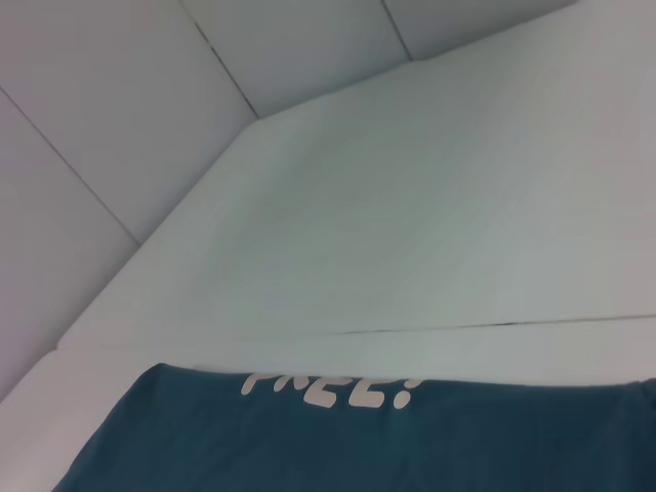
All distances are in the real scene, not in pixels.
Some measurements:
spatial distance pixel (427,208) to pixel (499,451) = 12.1 in
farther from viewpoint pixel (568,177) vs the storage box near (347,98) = no storage box in view
